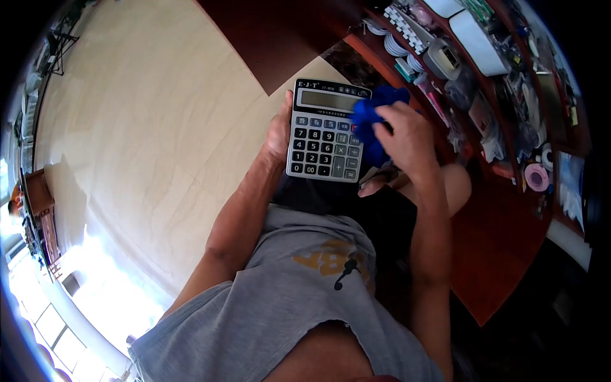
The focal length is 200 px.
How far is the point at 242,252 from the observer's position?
34.0 centimetres

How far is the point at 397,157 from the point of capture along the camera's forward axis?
255 millimetres

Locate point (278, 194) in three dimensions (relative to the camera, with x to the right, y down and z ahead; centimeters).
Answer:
(-4.2, -0.5, 40.6)

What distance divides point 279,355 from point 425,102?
3.108 ft

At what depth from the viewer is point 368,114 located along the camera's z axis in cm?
28.0

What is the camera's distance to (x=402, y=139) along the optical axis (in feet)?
0.77

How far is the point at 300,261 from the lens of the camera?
0.32 m

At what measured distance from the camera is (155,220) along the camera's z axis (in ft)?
2.89

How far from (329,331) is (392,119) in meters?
0.29

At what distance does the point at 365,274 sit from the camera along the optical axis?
1.077 feet

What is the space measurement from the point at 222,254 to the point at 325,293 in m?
0.19

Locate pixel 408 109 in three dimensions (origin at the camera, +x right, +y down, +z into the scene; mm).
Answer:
(157, -126, 229)

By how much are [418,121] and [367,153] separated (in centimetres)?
12.6

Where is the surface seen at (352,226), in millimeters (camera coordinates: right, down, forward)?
(114, 62, 405)

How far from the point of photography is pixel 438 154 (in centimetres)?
73.8

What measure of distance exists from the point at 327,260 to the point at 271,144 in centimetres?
21.8

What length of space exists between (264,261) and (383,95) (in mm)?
367

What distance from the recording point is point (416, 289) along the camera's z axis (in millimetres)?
283
